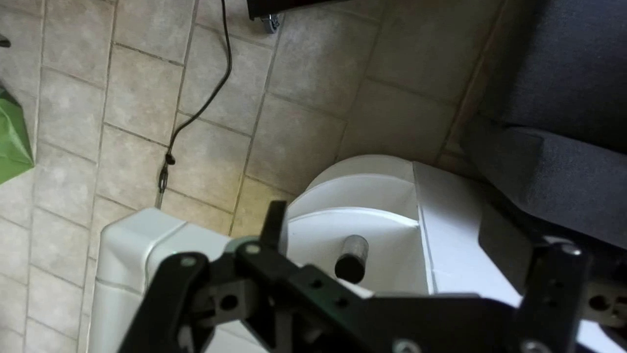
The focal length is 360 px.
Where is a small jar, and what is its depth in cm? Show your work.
Position in the image: (354, 257)
Edge pixels: (341, 254), (366, 263)
Apparent size = sqrt((366 - 341)^2 + (263 - 254)^2) = 27 px
Physical size: about 3.9 cm
Depth = focal length * physical size / apparent size = 360 * 3.9 / 27 = 52.0 cm
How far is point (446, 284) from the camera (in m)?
0.416
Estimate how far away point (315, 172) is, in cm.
119.1
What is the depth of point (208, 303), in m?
0.110
